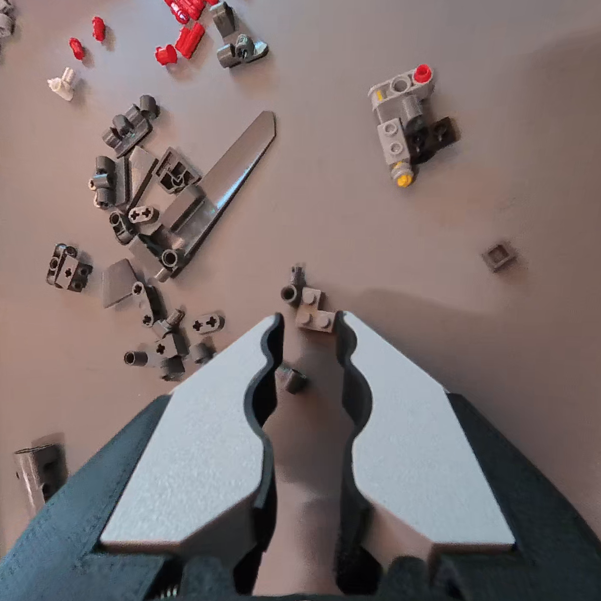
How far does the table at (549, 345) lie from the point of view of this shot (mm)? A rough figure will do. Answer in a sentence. Looking through the camera, the table at (549, 345) is about 125 mm away.
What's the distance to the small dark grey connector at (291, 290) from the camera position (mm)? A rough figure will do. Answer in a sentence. The small dark grey connector at (291, 290) sits 162 mm from the camera.
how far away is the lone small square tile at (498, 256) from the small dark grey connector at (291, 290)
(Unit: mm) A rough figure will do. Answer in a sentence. The vector from the small dark grey connector at (291, 290) to the lone small square tile at (498, 256) has a length of 77 mm.
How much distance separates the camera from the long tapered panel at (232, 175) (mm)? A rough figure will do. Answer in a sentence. The long tapered panel at (232, 175) is at a depth of 186 mm.
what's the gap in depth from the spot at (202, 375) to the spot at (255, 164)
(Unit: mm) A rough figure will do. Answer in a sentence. The spot at (255, 164) is farther from the camera than the spot at (202, 375) by 85 mm.
